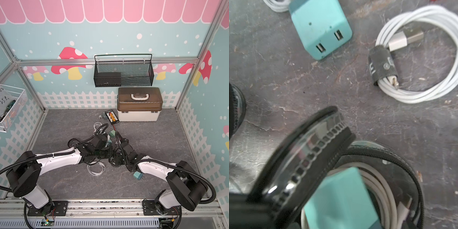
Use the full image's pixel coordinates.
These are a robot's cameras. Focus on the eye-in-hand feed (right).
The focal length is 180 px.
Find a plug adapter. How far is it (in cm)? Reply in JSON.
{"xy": [320, 26], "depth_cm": 14.3}
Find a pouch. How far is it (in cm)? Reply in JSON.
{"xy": [298, 157], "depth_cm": 6.5}
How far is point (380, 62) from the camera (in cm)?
13.1
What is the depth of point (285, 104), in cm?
17.7
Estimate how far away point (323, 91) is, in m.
0.17
